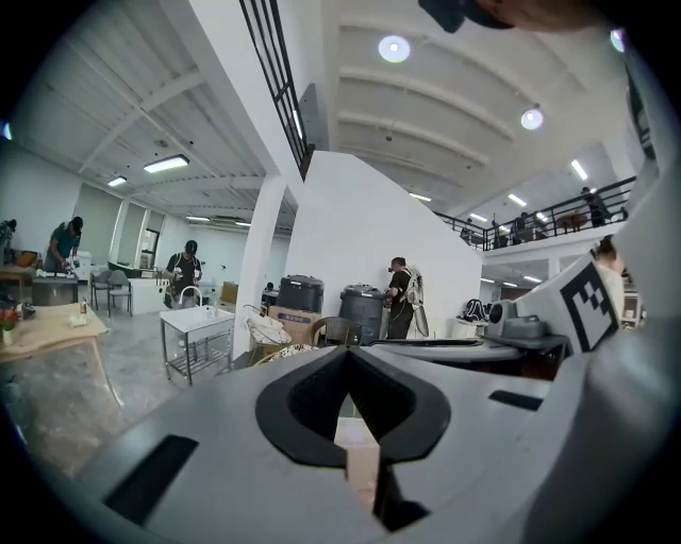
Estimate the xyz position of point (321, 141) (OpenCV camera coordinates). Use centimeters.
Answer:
(-64.1, -385.6, 401.5)

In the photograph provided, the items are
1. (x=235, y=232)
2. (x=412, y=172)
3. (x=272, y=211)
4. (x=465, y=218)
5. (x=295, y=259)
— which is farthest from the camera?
(x=465, y=218)

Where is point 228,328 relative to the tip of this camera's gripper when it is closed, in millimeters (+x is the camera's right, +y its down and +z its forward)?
(-1359, 632, 1480)

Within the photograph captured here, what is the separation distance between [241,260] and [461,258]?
6.15 metres

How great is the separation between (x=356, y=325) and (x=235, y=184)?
9.841ft

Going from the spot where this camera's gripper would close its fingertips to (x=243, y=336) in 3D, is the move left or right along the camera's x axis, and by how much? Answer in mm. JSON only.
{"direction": "left", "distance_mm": 1283}

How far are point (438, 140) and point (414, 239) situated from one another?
3.90 metres

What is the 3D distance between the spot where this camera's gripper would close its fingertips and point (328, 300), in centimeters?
257.1

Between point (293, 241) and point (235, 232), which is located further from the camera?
point (235, 232)

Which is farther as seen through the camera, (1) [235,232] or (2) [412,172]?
(2) [412,172]

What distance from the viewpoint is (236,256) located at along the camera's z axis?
4840mm

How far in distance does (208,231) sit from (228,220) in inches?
56.87

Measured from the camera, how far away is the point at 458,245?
9.392 feet

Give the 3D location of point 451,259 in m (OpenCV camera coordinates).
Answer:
(2.144, -0.216, 2.832)

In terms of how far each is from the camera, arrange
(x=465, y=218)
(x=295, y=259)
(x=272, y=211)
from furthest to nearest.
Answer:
(x=465, y=218) > (x=295, y=259) > (x=272, y=211)

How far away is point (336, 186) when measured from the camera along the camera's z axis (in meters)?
2.79

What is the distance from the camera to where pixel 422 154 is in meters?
4.66

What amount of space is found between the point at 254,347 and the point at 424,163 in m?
7.34

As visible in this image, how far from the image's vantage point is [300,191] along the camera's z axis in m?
2.68

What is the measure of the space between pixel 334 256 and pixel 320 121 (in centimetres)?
372.0

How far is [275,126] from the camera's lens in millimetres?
1313

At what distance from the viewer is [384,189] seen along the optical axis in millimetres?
2827

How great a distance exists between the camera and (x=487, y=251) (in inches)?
163.90

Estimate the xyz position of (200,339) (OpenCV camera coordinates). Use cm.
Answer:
(-148.5, 71.9, 126.9)

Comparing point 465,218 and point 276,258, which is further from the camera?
point 465,218

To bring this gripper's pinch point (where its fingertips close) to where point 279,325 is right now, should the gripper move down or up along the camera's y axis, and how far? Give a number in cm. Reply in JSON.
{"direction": "down", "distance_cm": 47.8}

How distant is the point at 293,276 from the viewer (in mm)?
2064
